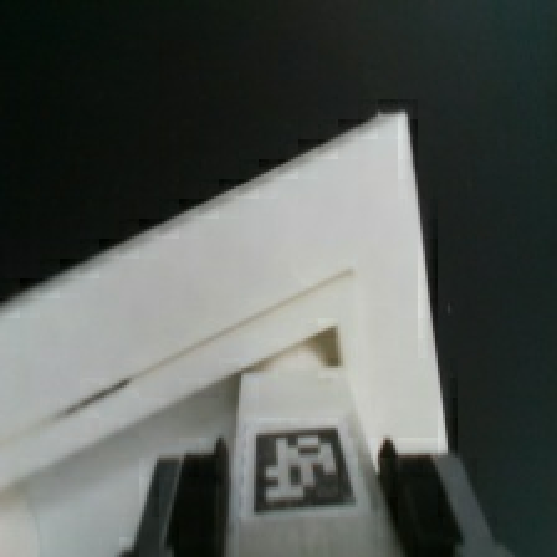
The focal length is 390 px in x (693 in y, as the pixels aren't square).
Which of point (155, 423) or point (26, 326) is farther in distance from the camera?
point (155, 423)

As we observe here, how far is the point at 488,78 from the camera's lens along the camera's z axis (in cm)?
13.4

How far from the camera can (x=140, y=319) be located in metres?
0.11

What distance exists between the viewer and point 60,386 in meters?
0.11

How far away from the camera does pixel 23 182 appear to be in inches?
5.32

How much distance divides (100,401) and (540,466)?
0.517ft

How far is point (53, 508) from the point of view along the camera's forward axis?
0.478 ft

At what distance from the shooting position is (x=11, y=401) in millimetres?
114

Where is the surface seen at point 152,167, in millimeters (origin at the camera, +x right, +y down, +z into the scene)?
(-45, -21, 136)

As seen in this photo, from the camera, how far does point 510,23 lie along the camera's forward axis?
13.2cm

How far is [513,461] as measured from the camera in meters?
0.15

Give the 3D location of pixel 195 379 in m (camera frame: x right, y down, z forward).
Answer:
(-0.026, 0.017, 0.116)

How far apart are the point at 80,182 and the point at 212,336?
60 millimetres

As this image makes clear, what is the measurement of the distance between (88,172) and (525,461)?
171mm

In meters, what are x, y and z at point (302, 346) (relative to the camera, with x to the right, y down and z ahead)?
(0.006, 0.012, 0.114)

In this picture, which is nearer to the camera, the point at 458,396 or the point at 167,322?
the point at 167,322

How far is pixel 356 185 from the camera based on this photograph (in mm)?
109

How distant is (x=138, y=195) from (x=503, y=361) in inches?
5.36

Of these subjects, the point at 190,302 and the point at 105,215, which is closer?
the point at 190,302

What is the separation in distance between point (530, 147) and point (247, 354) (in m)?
0.11

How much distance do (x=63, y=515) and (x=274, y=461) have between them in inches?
4.22
